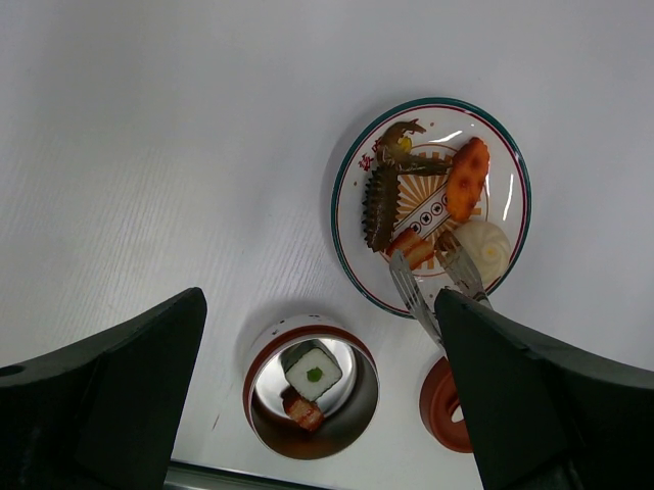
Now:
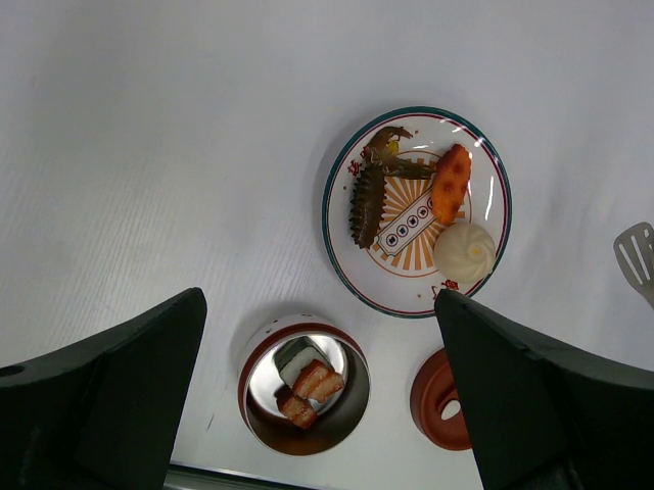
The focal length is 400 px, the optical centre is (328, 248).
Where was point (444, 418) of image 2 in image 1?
[454, 420]
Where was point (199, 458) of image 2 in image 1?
[204, 457]
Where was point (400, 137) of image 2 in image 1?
[413, 132]
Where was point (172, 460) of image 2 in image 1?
[176, 459]
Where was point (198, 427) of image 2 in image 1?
[203, 426]
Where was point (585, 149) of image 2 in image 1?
[611, 142]
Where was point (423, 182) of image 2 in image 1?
[438, 177]
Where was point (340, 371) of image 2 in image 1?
[348, 373]
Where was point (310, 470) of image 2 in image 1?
[316, 471]
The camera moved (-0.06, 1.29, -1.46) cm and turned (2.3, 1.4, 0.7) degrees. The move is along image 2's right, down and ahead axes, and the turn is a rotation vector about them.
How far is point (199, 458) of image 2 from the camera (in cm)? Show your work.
In image 1: (204, 457)
Lens distortion: small
Without the rotation = (204, 457) rotated by (-2.3, -1.4, -0.7) degrees = (193, 481)
Parallax in y = 481 − 458 = 23 px
Pixels from centre = 481 − 248 = 233 px
Depth = (focal length × move down − pixels from centre × move ahead) / parallax = (400 × 1.29 − 233 × (-1.46)) / 23 = (516 − (-340.18)) / 23 = 856.18 / 23 = 37.2 cm
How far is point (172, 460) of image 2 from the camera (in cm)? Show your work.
In image 1: (176, 459)
Lens distortion: small
Without the rotation = (176, 459) rotated by (-2.3, -1.4, -0.7) degrees = (164, 484)
Parallax in y = 484 − 460 = 24 px
Pixels from centre = 484 − 248 = 236 px
Depth = (focal length × move down − pixels from centre × move ahead) / parallax = (400 × 1.29 − 236 × (-1.46)) / 24 = (516 − (-344.56)) / 24 = 860.56 / 24 = 35.9 cm
